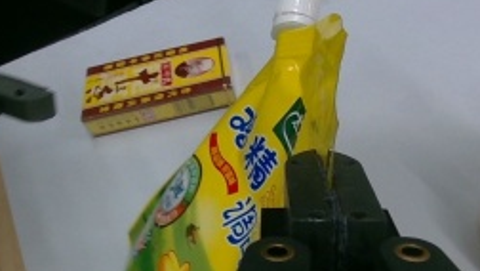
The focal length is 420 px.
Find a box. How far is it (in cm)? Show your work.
Position in the image: (153, 86)
Endpoints: (82, 103), (229, 70)
Apparent span = √((229 − 82)² + (103 − 70)²) = 151 px
True span ≈ 11.9 cm
Distance from the camera = focal length × true span ÷ apparent span = 420 × 11.9 ÷ 151 = 33.1 cm
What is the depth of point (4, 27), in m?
1.232
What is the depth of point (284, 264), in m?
0.068
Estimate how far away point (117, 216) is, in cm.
29.1
